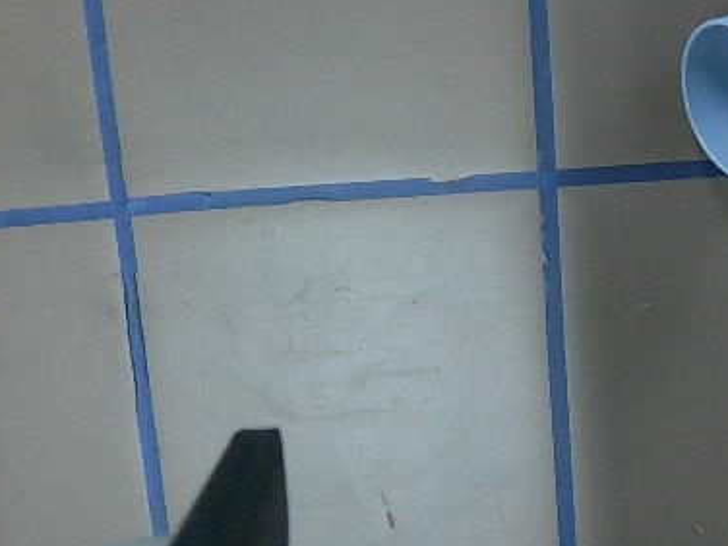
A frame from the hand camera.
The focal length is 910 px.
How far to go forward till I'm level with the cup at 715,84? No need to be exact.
approximately 0.30m
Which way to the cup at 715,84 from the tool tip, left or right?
right
